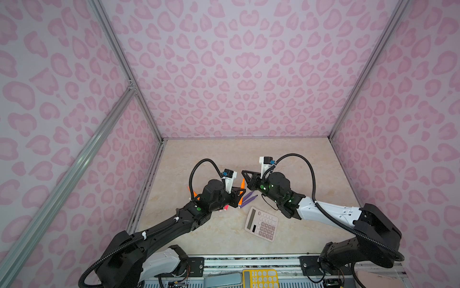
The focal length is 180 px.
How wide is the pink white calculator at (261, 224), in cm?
15.1
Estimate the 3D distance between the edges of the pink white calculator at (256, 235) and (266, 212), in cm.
11.7
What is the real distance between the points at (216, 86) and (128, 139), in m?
0.548
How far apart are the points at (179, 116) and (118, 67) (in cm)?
38.4
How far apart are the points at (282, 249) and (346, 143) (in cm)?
75.8
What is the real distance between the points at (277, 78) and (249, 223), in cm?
75.0
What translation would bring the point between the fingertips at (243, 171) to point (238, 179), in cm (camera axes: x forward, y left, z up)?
-6.9, 2.2, -2.4
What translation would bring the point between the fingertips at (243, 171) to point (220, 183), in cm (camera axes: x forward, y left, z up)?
-15.1, 8.7, -2.6
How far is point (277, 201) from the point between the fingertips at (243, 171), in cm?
20.4
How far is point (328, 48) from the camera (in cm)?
84.3
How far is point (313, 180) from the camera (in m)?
0.653
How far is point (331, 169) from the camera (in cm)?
106.7
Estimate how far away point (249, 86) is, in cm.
98.9
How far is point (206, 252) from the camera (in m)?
0.797
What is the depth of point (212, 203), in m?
0.621
